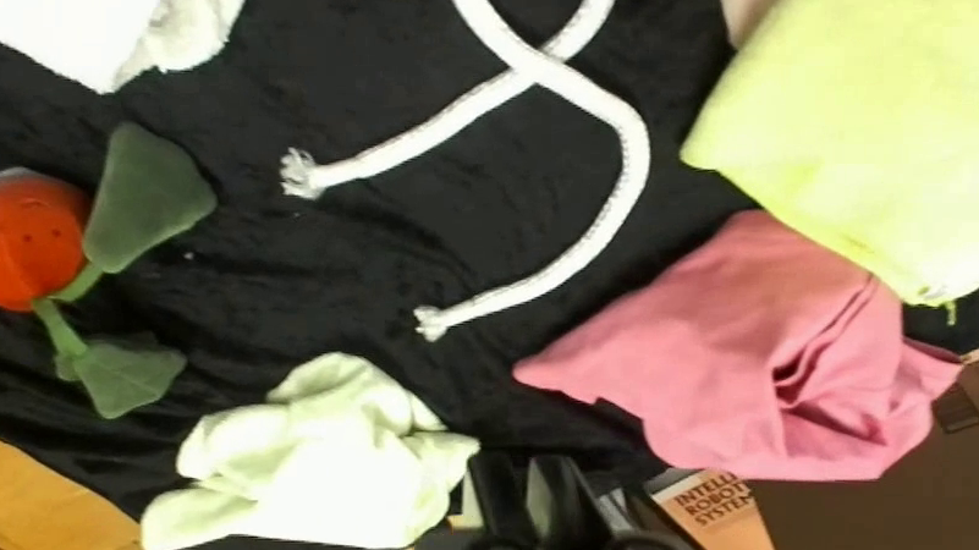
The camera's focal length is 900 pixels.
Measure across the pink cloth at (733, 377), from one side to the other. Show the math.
Real size ≈ 15.6 cm
Opposite edges: (685, 466), (809, 241)
Size in the image = √((809 − 685)² + (466 − 241)²) = 257 px
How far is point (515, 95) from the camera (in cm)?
47.4
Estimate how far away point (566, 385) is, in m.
0.575
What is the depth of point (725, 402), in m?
0.503
